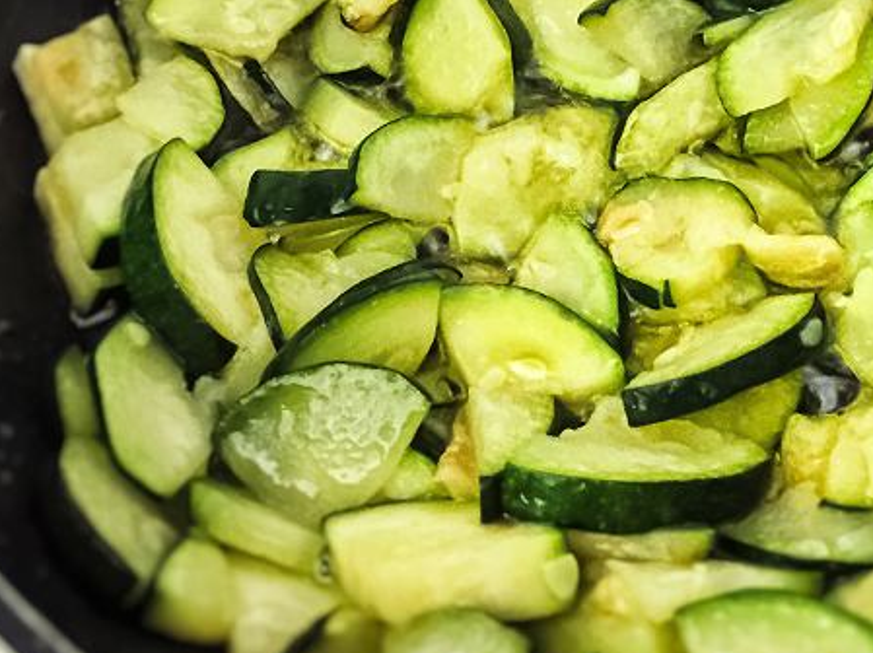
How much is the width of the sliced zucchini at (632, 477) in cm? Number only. 1.7
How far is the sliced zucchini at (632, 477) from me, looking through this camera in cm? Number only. 33.4
